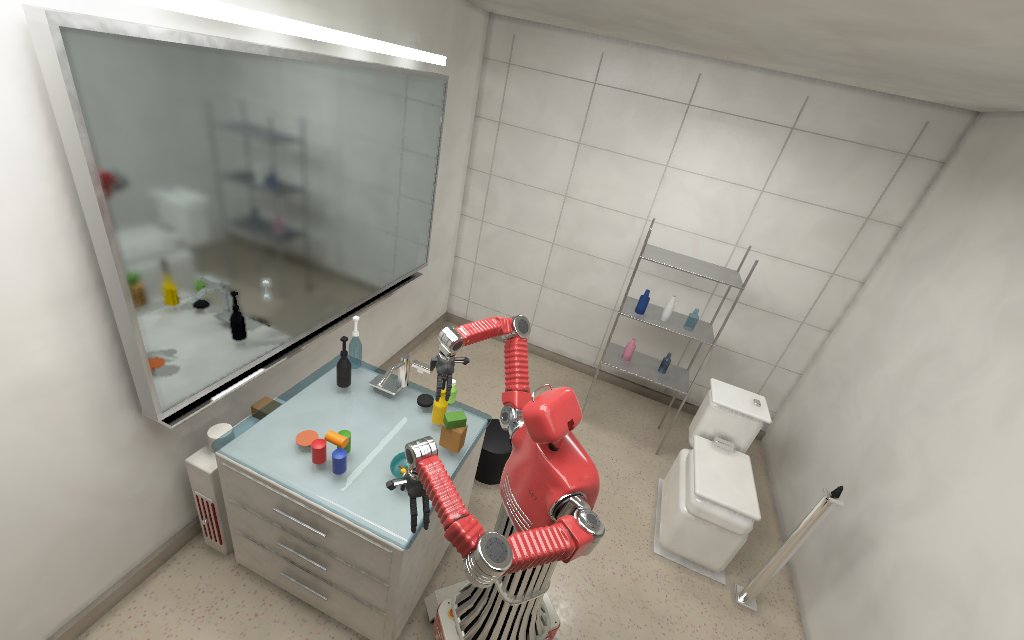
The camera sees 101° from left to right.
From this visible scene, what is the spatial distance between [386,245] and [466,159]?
1.379 m

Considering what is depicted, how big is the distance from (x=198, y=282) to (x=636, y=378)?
135.51 inches

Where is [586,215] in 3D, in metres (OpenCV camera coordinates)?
(0.622, -0.872, 3.575)

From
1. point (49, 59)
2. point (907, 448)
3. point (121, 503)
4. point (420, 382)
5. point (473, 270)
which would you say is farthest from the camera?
point (473, 270)

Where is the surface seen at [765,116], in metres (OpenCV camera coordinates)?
(1.711, -1.373, 2.892)

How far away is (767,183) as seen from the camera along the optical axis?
9.983 ft

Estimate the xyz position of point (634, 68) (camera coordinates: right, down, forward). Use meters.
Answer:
(0.869, -1.783, 3.038)

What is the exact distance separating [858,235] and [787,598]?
2.416 meters

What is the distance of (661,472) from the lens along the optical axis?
10.647 feet

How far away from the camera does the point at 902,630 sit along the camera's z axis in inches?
72.06

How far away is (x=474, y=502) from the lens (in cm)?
269.8

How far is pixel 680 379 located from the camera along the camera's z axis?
10.617 feet

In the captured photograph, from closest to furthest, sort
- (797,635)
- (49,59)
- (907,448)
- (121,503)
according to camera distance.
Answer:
(49,59)
(121,503)
(907,448)
(797,635)

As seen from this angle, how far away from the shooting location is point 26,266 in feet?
4.090

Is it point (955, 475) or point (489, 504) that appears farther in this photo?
point (489, 504)

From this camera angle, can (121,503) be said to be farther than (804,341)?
No

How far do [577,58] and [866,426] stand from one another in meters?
3.066

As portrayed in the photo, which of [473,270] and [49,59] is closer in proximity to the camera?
[49,59]

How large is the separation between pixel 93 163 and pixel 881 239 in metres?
4.104

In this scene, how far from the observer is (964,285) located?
2177 millimetres

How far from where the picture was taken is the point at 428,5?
2528mm

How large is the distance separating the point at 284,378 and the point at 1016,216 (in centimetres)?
380.4

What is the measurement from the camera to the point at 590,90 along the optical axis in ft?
10.465
